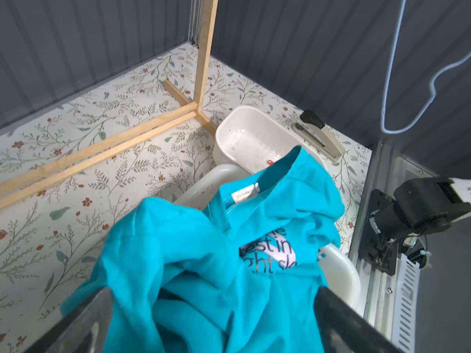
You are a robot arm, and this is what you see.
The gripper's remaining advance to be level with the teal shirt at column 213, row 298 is 0.042 meters.
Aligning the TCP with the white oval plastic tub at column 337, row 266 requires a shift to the right.
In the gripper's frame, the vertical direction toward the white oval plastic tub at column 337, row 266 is down.
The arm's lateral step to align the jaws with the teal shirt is 0.002 meters to the right.
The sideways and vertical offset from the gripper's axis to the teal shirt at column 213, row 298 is 0.002 meters to the right and 0.061 meters down.
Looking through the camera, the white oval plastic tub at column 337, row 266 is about 0.305 meters away.
